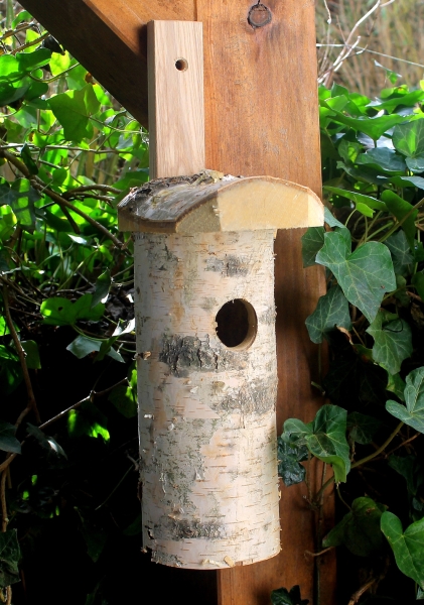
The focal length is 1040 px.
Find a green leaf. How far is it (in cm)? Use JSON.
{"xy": [360, 271], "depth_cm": 65.3}
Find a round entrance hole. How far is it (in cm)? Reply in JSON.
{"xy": [237, 324], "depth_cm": 69.6}
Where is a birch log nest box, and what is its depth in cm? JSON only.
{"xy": [209, 362], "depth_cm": 61.2}
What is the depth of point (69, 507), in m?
0.830
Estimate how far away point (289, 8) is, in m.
0.695
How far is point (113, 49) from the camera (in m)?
0.679
